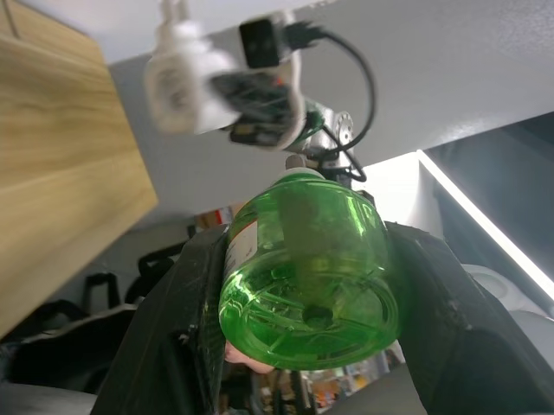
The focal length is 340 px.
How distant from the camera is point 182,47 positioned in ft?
0.69

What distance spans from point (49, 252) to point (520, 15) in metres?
1.13

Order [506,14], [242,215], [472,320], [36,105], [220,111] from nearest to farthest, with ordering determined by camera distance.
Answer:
[472,320]
[242,215]
[220,111]
[36,105]
[506,14]

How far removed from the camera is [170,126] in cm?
22.7

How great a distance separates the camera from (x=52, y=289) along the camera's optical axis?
0.28 meters

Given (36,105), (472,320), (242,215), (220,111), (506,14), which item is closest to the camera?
(472,320)

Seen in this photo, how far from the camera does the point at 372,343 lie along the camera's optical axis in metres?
0.08

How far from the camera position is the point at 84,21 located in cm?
49.7

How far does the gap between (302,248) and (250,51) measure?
248 mm

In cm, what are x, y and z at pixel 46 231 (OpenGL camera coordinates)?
(-19.9, -2.2, -29.1)

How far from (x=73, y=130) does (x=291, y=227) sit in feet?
1.30

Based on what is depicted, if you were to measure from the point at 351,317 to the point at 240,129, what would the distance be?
225 mm

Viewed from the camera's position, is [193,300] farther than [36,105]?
No

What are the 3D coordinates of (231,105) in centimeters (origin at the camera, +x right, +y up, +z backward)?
(-3.2, 7.1, -24.0)

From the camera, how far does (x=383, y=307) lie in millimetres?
74

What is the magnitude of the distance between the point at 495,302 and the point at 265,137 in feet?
0.79

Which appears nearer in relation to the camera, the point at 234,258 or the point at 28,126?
the point at 234,258

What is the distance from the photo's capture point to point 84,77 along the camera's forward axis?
0.45m

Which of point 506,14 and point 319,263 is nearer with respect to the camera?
point 319,263

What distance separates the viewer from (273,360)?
85 millimetres

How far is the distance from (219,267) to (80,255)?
0.32 metres

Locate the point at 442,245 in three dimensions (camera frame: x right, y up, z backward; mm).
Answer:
(36, -9, -74)

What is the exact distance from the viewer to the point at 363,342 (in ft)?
0.27
